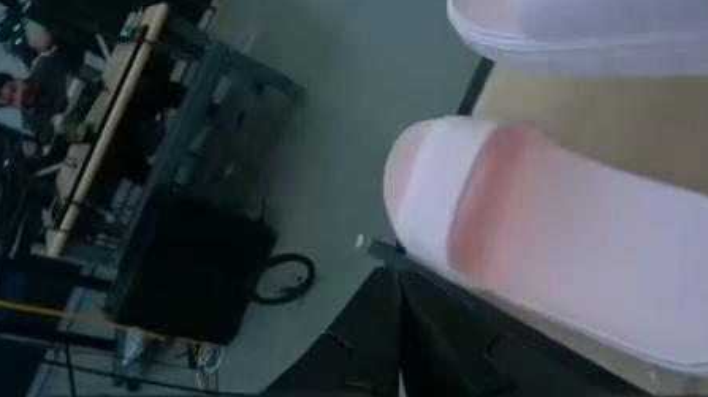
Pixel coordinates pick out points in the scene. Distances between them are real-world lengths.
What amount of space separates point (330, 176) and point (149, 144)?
3.971ft

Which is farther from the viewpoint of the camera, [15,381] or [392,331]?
[15,381]

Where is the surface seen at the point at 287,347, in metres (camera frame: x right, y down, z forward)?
(-0.276, 0.617, 2.108)

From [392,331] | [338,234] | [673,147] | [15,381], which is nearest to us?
[392,331]

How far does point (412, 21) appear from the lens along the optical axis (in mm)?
2291

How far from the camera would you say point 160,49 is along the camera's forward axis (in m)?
2.32

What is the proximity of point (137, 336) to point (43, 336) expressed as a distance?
1.635 feet

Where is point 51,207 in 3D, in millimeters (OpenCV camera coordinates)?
(-1463, 46, 2446)

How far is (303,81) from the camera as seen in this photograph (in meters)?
2.86

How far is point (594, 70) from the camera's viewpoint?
0.21 m

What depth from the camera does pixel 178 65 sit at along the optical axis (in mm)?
2589

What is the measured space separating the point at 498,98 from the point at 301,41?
285.5 cm

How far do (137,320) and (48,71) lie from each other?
5.165 ft

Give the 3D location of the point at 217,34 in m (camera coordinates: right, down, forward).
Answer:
(-1.154, -1.393, 4.341)

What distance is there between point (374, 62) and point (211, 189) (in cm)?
124.2

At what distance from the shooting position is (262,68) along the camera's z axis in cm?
269.2

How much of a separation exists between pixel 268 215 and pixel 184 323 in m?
0.68

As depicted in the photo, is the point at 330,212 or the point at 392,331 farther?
the point at 330,212

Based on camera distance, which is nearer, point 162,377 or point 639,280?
point 639,280

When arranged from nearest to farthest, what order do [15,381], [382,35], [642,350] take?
[642,350], [382,35], [15,381]

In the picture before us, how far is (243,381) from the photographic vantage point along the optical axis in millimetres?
2244

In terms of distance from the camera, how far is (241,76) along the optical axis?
2869 mm

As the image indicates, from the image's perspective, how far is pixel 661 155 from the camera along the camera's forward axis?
0.27 m
